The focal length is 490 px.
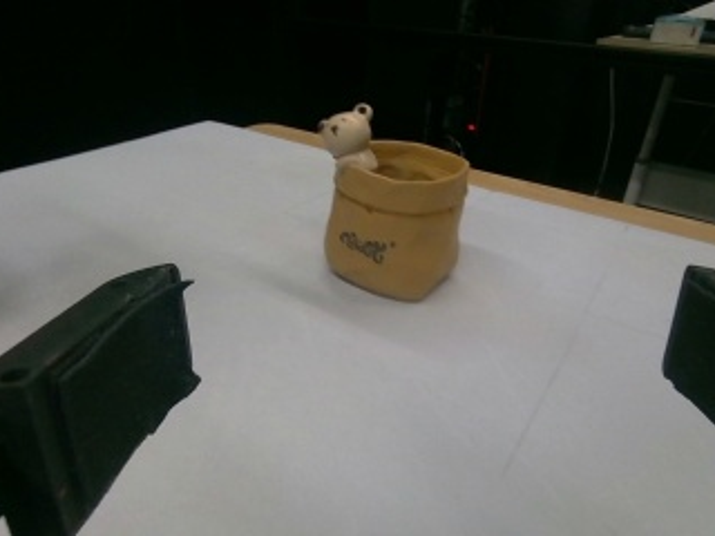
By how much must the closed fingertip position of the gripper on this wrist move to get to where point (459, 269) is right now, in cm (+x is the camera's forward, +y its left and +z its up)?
(21.6, -5.4, 0.6)

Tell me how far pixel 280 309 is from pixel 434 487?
139 mm

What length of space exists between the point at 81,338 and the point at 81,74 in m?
1.36

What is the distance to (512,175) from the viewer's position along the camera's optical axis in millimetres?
1842

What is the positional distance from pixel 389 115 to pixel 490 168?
643mm

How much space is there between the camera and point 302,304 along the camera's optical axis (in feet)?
0.95

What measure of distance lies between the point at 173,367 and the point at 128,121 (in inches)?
55.50

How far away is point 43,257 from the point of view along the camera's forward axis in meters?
0.34

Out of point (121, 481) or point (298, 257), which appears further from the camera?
point (298, 257)

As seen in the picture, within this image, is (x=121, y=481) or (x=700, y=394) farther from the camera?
(x=121, y=481)

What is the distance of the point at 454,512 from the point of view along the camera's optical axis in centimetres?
17.7

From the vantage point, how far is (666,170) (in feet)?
4.88

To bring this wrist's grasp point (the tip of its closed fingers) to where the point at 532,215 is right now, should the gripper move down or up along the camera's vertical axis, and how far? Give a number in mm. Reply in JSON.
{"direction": "up", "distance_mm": 51}

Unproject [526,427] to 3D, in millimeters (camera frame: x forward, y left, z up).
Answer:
(210, -75, -71)

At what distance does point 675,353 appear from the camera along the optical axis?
84mm

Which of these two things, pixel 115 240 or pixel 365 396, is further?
pixel 115 240

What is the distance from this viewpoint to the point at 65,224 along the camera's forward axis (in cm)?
37.9

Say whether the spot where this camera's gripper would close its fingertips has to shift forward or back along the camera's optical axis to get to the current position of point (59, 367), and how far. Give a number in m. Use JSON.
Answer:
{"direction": "back", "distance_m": 0.051}

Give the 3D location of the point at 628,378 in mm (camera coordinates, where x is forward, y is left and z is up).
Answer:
(235, -137, -56)

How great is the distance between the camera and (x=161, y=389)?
8.0 centimetres

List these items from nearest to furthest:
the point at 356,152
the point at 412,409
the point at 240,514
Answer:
the point at 240,514 → the point at 412,409 → the point at 356,152

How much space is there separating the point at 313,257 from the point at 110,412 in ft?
0.89

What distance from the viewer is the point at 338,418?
21.5cm

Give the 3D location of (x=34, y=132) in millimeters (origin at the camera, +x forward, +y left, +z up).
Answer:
(1141, 731, 308)

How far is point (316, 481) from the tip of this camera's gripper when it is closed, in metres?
0.11

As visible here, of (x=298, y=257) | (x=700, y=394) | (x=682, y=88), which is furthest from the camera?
(x=682, y=88)

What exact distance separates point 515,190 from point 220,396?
0.38 m
